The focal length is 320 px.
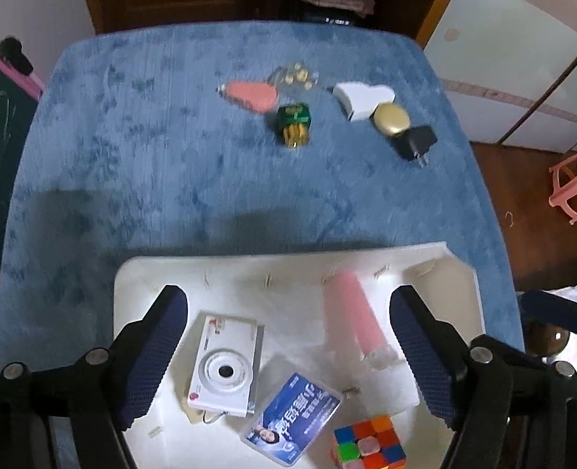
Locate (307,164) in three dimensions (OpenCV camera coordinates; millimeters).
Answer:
(22, -81, 369)

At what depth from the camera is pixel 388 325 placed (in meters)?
0.320

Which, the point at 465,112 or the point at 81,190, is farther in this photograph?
the point at 465,112

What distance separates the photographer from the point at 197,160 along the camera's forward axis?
0.353m

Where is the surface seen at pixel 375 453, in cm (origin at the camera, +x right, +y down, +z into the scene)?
(7.3, 18.5, 21.8)

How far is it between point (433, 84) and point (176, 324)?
1.726 feet

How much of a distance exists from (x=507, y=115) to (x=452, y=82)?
16.96 inches

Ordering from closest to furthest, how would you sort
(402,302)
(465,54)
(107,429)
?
1. (107,429)
2. (402,302)
3. (465,54)

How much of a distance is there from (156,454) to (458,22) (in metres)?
1.086

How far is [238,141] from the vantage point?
367 mm

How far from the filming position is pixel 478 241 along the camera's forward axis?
366 mm

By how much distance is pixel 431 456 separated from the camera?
0.267 metres

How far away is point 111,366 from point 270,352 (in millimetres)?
244

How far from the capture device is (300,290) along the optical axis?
0.320 m

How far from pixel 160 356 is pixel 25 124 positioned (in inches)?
25.03

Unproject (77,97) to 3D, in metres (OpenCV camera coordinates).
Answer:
(-0.306, -0.191, 0.359)

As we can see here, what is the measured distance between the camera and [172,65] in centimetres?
39.5

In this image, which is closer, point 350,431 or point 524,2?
point 350,431

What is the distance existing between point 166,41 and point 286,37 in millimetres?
193

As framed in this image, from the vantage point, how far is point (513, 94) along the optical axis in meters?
0.961

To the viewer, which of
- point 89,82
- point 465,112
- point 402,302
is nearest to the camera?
point 402,302

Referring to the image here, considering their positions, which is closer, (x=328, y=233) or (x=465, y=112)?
(x=328, y=233)

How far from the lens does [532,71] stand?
32.43 inches
